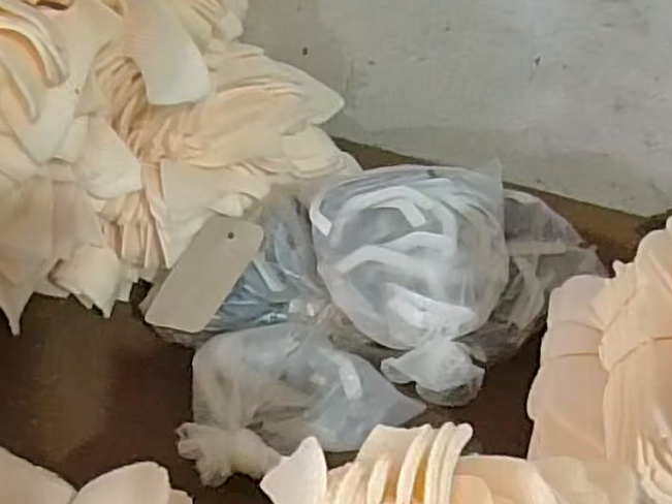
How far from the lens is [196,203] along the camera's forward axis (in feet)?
1.795

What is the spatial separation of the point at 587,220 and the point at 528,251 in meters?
0.178

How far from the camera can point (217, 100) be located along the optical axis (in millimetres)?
519

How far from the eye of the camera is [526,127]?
2.127 ft

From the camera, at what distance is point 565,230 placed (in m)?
0.567

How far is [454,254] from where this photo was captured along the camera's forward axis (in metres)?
0.492

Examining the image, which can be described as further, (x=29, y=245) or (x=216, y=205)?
(x=216, y=205)

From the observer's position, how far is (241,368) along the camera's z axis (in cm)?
46.3

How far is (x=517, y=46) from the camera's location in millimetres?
606

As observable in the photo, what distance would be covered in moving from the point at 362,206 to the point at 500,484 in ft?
1.029

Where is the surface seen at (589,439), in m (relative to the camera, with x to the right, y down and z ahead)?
(0.137, 0.101, 0.386)

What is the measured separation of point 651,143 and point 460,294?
25.6cm

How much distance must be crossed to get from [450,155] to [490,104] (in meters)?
0.068

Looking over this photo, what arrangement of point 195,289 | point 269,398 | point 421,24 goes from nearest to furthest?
point 269,398
point 195,289
point 421,24

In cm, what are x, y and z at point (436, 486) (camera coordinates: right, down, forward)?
(2.9, 6.9, 21.1)

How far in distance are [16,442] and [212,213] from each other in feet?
0.688

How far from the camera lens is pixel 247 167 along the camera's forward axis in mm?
575

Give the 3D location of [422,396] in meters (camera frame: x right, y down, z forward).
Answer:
(0.059, 0.098, 0.490)

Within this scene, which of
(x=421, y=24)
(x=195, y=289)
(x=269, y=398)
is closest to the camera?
(x=269, y=398)

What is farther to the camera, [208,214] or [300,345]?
[208,214]

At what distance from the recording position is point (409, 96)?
0.670 metres

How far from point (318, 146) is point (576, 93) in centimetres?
22.4

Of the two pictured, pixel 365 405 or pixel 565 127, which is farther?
pixel 565 127
